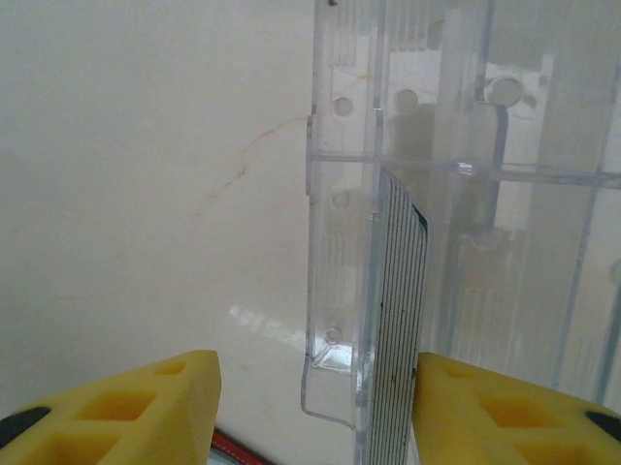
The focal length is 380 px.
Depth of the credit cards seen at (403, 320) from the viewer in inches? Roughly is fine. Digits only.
3
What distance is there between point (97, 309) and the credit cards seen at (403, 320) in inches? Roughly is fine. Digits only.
7
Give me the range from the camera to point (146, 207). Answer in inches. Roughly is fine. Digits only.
7
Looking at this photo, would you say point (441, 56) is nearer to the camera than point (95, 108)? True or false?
True
